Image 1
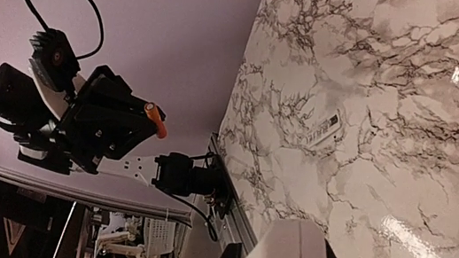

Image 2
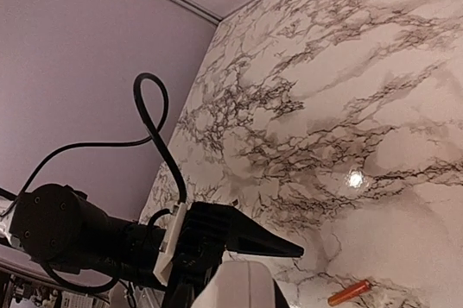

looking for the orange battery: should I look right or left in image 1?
Left

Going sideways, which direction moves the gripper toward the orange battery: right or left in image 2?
Right

